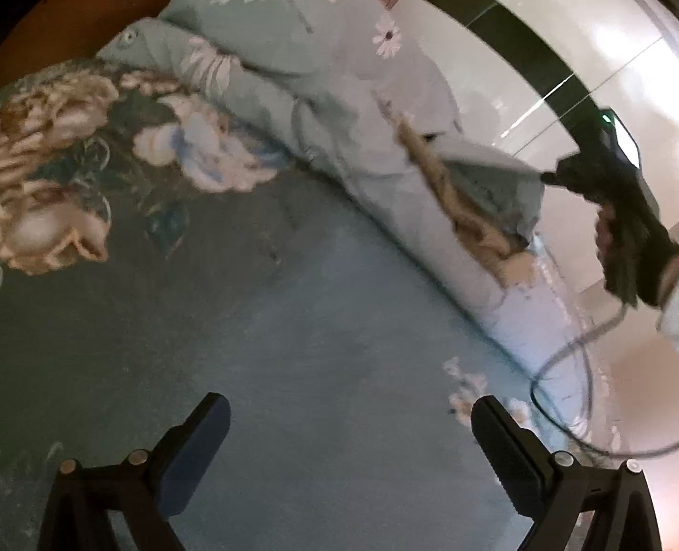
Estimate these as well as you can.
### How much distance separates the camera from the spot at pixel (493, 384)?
Depth: 12.4 inches.

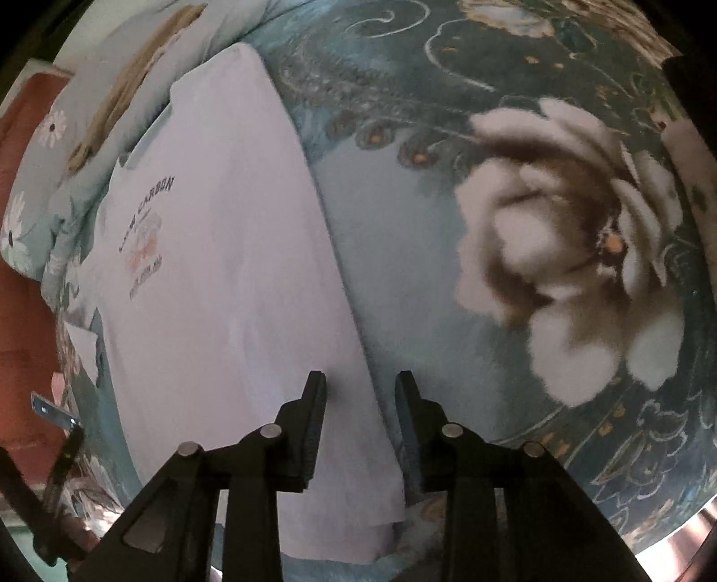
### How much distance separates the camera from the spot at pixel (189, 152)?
Depth: 8.3 inches.

